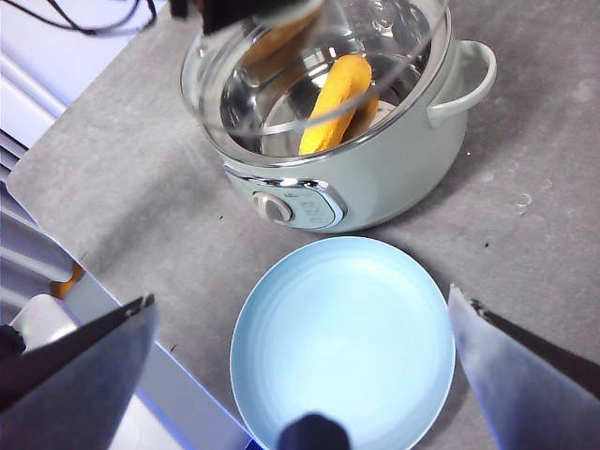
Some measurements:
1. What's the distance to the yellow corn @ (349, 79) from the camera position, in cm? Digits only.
41.9
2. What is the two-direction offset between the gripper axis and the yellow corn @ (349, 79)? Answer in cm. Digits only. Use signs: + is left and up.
(-4.2, 5.4)
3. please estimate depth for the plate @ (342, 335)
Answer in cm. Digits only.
38.4
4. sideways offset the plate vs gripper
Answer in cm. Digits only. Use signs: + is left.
-3.2
